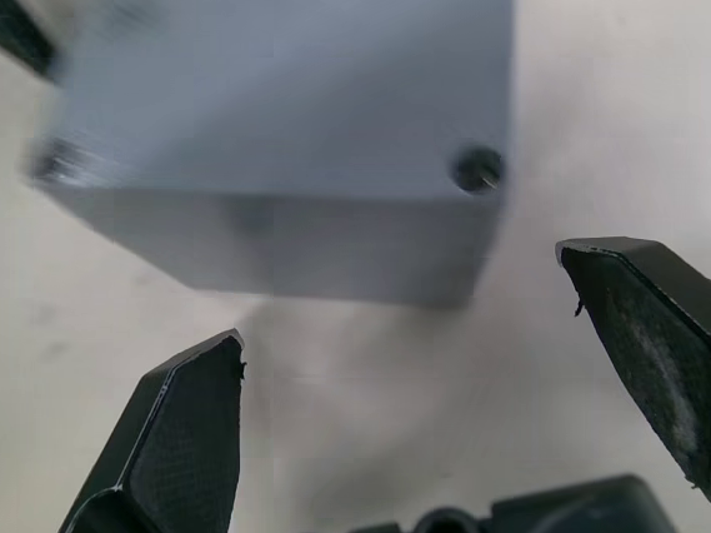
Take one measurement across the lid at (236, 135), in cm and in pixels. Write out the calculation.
Actual size ≈ 7.5 cm
Opposite edges: (46, 130), (508, 144)
Apparent size = √((508 − 46)² + (144 − 130)²) = 462 px
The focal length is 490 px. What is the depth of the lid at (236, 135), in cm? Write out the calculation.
Depth = focal length × actual size ÷ apparent size = 490 × 7.5 ÷ 462 = 8.0 cm
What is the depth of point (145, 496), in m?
0.064
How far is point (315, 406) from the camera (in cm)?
11.2
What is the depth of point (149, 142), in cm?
7.8
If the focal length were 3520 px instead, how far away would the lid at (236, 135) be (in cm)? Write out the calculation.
Depth = focal length × actual size ÷ apparent size = 3520 × 7.5 ÷ 462 = 57.1 cm
